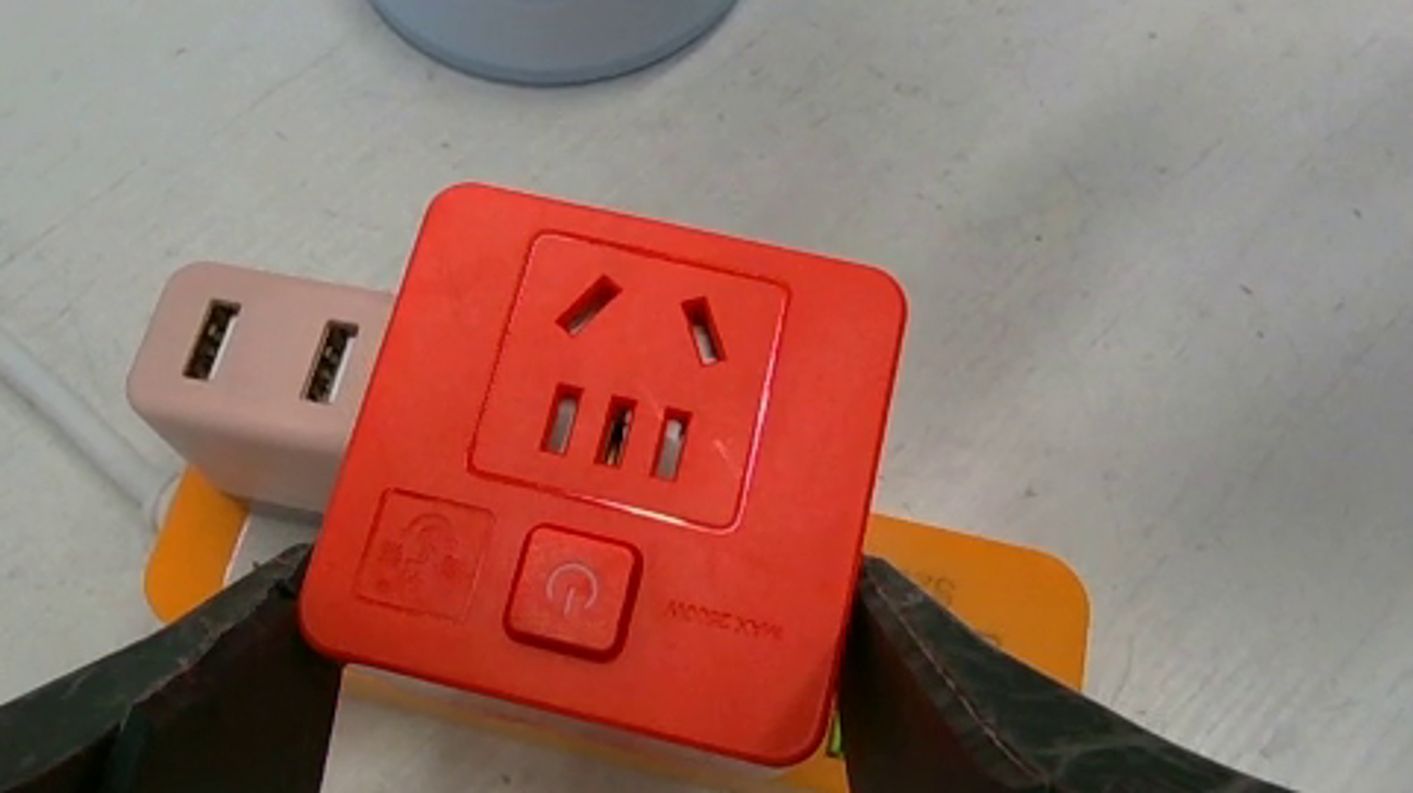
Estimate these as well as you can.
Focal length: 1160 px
1. Hooking the pale pink USB adapter at pixel (x=257, y=365) and towing it rightward across the picture would take it which way, away from the centre or toward the centre?
1. toward the centre
2. away from the centre
1
2. Suppose a pointer is wrongly resting on the pale pink USB adapter at pixel (x=257, y=365) instead of the red cube socket adapter at pixel (x=624, y=471). To fix it, should it slide right or left in the picture?
1. right
2. left
1
